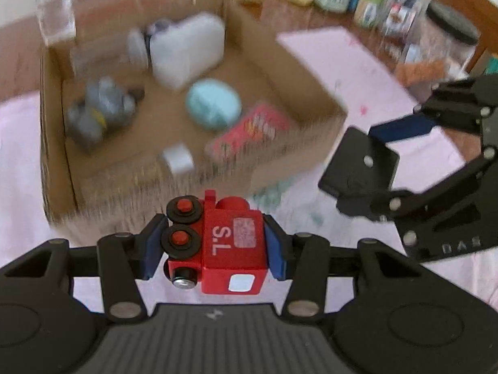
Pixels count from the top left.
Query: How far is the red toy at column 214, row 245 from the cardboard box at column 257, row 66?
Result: 28.6 cm
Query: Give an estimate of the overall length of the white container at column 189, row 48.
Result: 9.4 cm
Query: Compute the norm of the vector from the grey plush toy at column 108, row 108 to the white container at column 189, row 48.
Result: 11.0 cm
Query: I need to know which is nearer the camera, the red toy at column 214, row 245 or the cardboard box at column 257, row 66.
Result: the red toy
